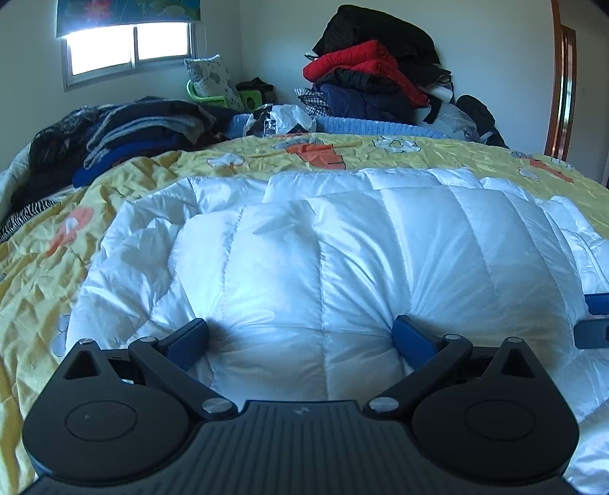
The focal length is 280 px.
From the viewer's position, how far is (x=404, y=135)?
2.045 feet

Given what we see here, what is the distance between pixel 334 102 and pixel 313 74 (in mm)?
371

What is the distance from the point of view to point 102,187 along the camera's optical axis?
321 millimetres

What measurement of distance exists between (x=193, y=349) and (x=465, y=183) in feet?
0.936

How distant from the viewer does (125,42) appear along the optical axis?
4.216 ft

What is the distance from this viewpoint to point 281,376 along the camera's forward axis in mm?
119

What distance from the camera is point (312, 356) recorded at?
124mm

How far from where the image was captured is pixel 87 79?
1.169m

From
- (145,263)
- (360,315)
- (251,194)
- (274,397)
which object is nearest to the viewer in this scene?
(274,397)

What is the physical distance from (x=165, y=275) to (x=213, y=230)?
42 millimetres

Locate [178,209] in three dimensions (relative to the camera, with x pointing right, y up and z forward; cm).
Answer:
(-9.8, 3.4, 21.1)

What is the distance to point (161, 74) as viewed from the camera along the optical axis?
1633 mm

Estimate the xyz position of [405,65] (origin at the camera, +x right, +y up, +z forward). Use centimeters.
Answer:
(58.3, 105.3, 127.0)

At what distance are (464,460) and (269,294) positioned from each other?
0.116 metres

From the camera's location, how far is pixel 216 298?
0.476 feet

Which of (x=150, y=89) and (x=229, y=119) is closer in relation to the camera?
(x=229, y=119)

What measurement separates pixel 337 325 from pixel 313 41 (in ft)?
8.074

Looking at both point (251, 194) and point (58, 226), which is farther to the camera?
point (58, 226)

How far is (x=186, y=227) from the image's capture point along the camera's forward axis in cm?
19.0

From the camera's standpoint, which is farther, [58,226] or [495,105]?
[495,105]

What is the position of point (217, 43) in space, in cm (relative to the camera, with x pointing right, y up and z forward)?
(-74.4, 185.2, 194.2)

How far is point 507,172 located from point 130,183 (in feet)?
2.117

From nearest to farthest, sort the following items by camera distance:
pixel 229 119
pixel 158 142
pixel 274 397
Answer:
pixel 274 397 → pixel 158 142 → pixel 229 119
